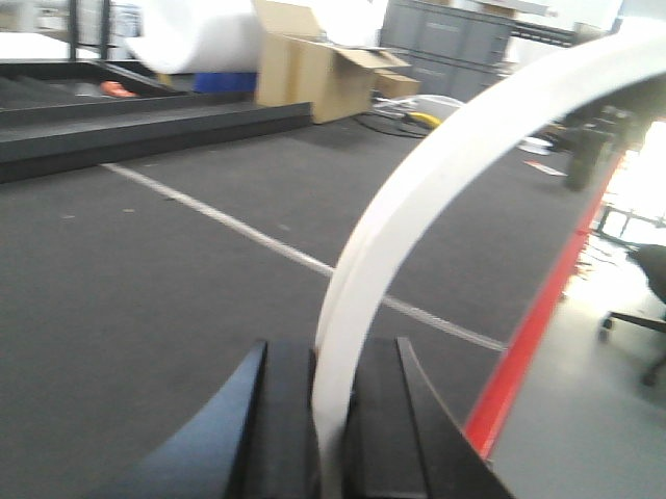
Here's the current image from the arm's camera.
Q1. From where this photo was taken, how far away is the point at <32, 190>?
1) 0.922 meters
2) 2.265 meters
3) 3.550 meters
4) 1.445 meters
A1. 1) 0.922 meters

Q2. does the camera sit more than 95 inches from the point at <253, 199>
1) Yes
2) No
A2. 2) No

